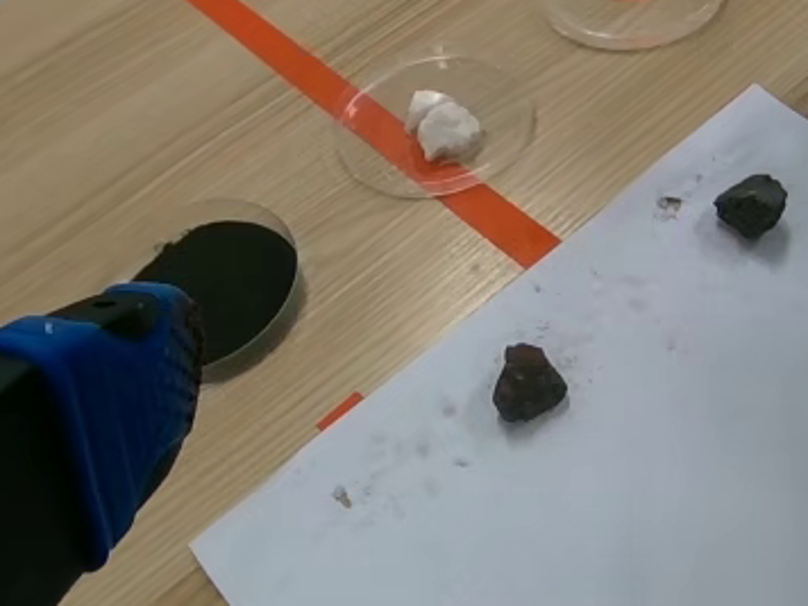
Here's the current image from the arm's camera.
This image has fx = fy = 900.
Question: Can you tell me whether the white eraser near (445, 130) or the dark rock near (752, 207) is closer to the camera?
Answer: The dark rock

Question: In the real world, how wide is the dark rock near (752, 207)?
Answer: 0.025 metres

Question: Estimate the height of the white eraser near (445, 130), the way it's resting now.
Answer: 0.015 metres

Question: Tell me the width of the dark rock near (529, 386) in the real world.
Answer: 0.024 metres

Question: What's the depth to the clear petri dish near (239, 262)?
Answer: 0.378 metres

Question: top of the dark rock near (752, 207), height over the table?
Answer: 0.019 metres

